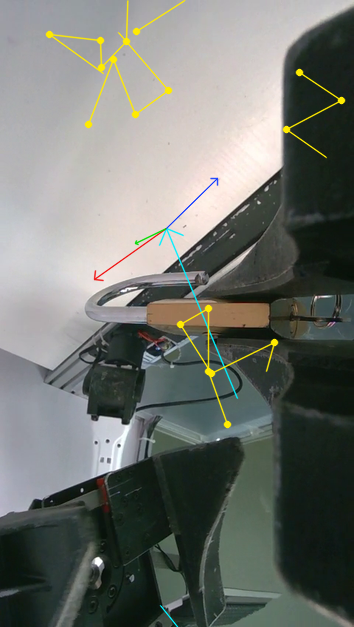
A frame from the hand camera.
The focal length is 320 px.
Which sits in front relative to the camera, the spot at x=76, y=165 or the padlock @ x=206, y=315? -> the padlock @ x=206, y=315
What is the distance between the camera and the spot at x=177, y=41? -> 10.2 inches
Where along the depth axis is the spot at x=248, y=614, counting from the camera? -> 32.1 inches
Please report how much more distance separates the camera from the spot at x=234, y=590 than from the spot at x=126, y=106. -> 12.7 inches
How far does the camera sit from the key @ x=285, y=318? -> 4.2 inches
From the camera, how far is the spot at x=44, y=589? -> 4.4 inches
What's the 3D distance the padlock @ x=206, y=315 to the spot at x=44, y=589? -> 4.5 inches
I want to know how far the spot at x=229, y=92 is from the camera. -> 11.2 inches
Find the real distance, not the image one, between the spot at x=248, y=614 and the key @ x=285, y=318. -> 41.9 inches
